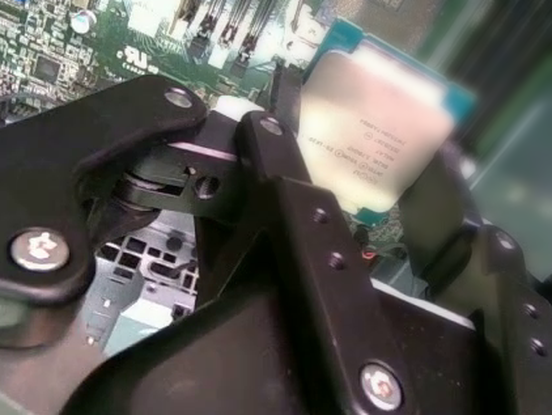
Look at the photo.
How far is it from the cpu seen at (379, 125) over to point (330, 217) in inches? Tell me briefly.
Roughly 2.5in.
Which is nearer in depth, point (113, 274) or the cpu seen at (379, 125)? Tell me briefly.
The cpu seen at (379, 125), it seems.
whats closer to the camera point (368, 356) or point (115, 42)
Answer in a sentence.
Point (368, 356) is nearer the lens.
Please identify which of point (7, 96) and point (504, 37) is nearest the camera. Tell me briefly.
Point (504, 37), I think.
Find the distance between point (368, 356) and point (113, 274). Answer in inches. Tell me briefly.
Somewhere around 10.4in.
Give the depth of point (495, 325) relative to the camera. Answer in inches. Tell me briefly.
Maybe 3.5in.
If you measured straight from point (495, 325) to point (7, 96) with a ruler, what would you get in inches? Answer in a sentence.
The distance is about 10.1in.
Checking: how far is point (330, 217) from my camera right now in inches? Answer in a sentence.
It's 3.4in away.
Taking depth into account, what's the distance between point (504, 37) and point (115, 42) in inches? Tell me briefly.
Looks like 7.2in.
